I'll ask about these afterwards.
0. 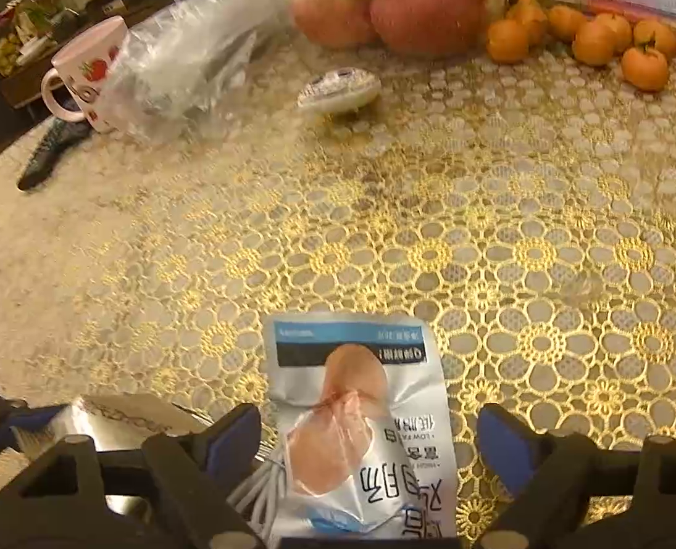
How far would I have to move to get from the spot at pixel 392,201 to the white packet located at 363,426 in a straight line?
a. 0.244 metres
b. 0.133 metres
b.

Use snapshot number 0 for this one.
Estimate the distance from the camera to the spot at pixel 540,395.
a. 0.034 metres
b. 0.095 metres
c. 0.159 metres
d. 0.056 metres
c.

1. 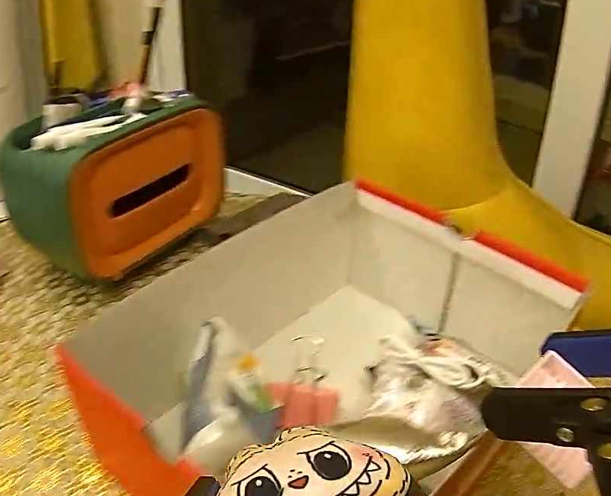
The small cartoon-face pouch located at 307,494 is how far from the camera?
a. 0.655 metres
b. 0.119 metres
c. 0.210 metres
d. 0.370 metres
b.

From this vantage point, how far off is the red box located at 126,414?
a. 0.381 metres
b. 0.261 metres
b.

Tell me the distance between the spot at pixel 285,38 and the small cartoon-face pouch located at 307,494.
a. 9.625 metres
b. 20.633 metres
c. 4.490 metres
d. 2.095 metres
d.

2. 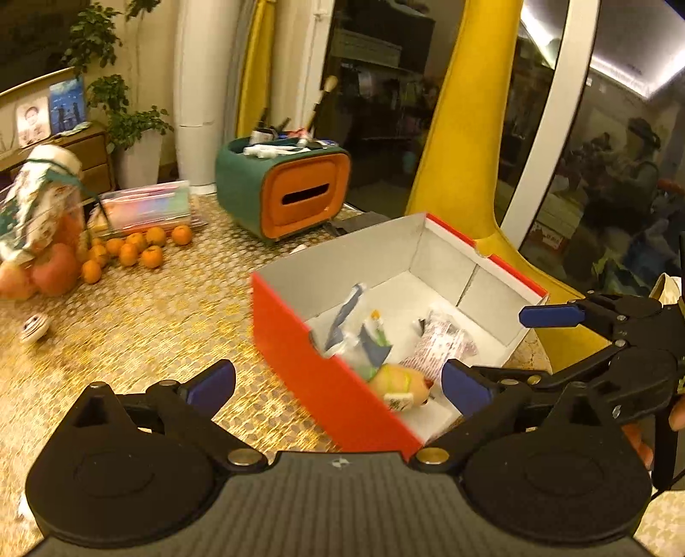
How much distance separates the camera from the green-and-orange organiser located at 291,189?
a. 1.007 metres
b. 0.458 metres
b.

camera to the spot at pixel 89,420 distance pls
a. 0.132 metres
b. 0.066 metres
b.

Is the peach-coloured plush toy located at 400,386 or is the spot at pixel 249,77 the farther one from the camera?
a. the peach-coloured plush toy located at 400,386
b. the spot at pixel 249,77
b.

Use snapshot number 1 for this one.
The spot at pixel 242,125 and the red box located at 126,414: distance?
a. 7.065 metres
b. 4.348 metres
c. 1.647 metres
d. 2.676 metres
c.

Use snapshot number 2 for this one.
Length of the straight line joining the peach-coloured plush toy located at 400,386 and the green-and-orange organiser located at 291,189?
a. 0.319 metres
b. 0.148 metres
a.

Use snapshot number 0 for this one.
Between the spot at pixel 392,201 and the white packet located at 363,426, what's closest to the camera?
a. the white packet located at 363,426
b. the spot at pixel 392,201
a.

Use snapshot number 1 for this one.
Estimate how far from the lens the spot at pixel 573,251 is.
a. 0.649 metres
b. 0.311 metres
a.

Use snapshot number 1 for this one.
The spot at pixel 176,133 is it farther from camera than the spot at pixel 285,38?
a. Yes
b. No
b.

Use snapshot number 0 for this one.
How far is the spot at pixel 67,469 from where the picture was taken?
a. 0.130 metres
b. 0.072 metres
b.

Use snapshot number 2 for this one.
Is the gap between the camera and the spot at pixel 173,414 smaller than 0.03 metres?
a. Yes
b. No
b.

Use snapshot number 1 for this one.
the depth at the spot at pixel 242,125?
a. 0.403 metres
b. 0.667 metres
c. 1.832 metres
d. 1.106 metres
c.

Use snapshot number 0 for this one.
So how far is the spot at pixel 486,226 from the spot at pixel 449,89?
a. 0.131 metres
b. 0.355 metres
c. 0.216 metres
a.

